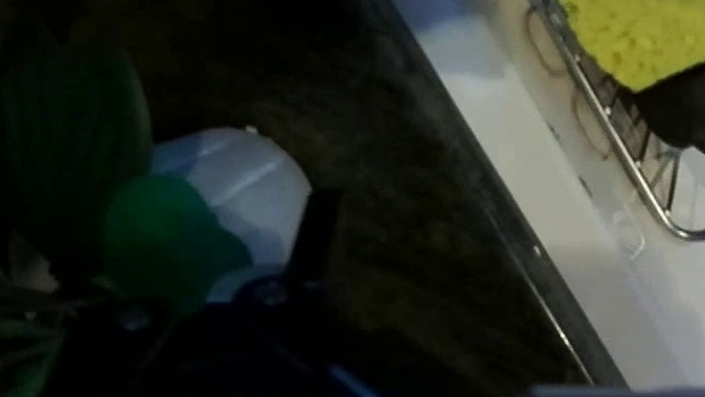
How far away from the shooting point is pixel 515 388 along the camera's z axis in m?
0.260

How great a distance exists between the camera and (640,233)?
0.935ft

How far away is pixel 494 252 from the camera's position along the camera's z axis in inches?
9.53

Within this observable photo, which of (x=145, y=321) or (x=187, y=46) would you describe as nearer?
(x=145, y=321)

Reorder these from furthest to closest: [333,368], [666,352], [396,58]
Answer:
[666,352], [396,58], [333,368]

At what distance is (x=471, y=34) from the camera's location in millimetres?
250

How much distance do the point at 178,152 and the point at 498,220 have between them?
10.0 cm

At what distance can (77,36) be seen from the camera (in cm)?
27.7

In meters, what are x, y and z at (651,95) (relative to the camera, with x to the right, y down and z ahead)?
(0.112, -0.038, 0.280)

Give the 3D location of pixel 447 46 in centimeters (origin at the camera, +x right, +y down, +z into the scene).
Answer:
(3.1, -4.9, 24.4)

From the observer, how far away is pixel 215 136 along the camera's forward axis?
234 millimetres

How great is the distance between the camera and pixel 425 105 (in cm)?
23.4

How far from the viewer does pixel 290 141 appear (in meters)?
0.256

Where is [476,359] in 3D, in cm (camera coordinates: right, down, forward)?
(4.2, 5.4, 26.2)

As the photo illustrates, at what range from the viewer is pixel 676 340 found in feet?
0.920

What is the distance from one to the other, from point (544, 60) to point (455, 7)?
0.043 m

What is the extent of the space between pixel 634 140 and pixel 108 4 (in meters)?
0.200

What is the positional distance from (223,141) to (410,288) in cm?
8.1

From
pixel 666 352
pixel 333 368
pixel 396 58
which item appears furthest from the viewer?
pixel 666 352

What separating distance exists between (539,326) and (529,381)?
0.072 feet

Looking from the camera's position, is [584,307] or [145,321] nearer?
[145,321]
